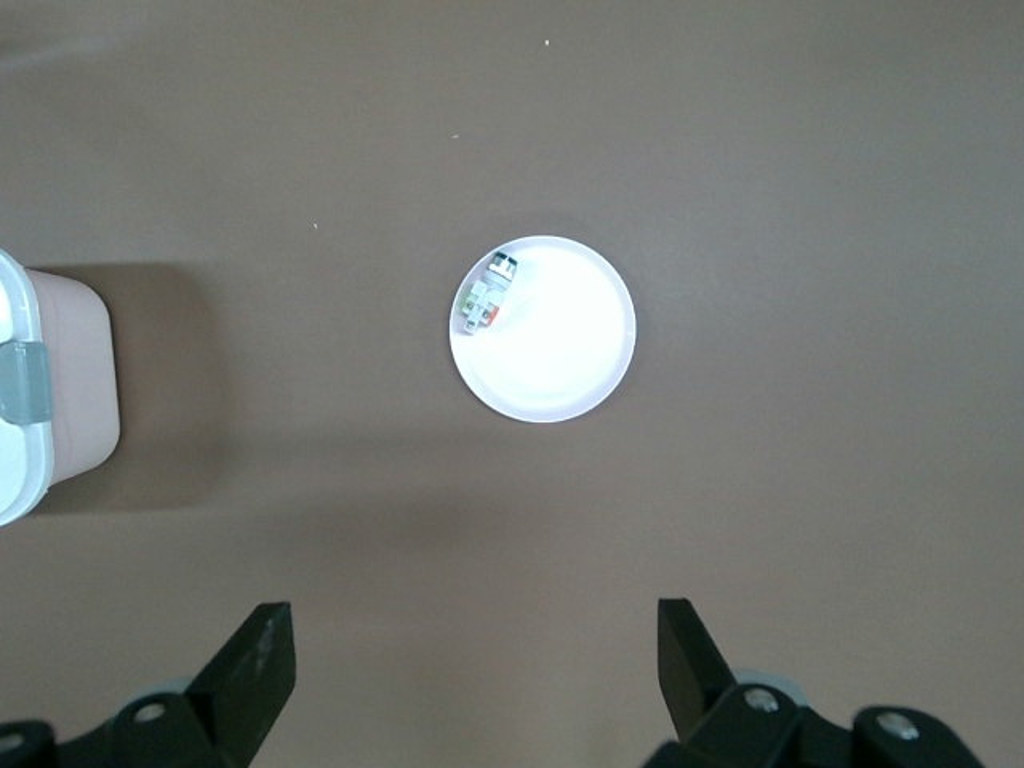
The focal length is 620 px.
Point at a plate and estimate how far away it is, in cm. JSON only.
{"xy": [552, 356], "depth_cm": 63.1}
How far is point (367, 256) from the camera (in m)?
0.628
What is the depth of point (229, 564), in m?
0.655
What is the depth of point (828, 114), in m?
0.609
